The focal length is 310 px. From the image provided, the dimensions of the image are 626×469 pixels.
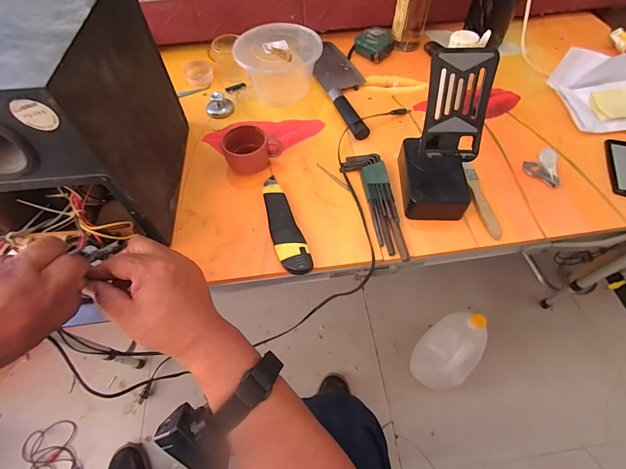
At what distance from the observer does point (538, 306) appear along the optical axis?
0.882 metres

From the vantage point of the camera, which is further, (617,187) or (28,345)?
(617,187)

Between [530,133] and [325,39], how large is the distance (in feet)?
1.443

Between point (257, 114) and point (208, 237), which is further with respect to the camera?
point (257, 114)

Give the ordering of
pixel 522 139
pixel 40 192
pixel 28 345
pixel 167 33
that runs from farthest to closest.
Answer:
pixel 167 33, pixel 522 139, pixel 40 192, pixel 28 345

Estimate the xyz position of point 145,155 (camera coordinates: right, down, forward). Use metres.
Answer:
(-0.190, -0.090, 0.354)

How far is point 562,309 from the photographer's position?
85.4 cm

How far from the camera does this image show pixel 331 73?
22.86 inches

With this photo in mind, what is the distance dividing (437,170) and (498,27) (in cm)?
38.1

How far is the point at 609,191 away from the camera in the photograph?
42.0 cm

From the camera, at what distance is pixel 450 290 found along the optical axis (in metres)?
0.934

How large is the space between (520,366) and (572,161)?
62.3 cm

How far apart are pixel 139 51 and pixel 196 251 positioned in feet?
0.797

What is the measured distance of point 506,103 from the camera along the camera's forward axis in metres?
0.526

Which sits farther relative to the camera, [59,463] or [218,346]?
[59,463]

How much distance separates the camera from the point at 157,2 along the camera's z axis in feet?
1.785

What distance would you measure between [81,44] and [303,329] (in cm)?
75.6

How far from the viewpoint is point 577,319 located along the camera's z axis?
0.832m

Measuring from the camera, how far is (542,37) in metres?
0.621

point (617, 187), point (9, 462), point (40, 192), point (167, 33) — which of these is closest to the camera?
point (40, 192)

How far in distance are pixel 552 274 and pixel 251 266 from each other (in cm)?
88.6

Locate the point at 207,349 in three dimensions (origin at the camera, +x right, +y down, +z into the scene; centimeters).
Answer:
(-9.4, 10.2, 27.5)

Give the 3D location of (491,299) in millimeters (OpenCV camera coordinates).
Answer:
(535, 196, 919)
